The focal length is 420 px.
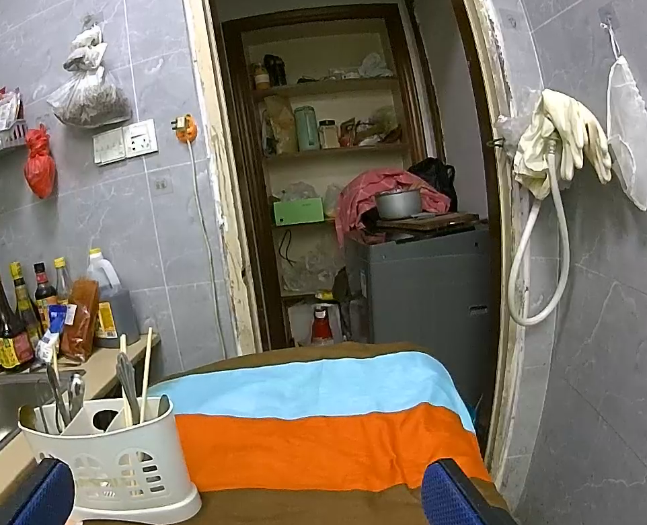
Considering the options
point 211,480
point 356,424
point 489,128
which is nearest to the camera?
point 211,480

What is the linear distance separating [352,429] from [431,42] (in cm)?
186.2

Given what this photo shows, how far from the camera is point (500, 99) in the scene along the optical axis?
921 millimetres

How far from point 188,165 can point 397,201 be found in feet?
3.013

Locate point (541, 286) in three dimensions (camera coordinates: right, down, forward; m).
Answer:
(0.570, 0.033, 0.972)

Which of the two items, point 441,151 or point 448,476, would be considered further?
point 441,151

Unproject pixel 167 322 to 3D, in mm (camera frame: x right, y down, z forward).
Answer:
(-398, 147, 995)

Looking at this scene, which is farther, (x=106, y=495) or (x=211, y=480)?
(x=211, y=480)

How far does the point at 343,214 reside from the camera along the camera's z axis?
2.088 m

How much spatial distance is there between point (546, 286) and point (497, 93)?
1.621ft

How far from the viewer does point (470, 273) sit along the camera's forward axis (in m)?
1.381

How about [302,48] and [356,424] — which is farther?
[302,48]

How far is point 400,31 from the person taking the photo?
1994mm

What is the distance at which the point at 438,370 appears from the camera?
25.60 inches

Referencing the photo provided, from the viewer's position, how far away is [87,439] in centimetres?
31.3

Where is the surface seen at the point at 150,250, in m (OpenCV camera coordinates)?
(-0.424, -0.040, 0.964)

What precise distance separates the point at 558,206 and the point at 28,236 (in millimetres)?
1332

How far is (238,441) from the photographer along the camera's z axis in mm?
492

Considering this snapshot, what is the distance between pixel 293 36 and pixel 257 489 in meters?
2.326

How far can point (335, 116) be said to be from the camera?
2224 millimetres

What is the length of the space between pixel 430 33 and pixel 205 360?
5.756 feet

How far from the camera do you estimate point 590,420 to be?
775 mm

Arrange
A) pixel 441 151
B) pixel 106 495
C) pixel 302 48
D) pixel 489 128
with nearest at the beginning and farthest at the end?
pixel 106 495 → pixel 489 128 → pixel 441 151 → pixel 302 48
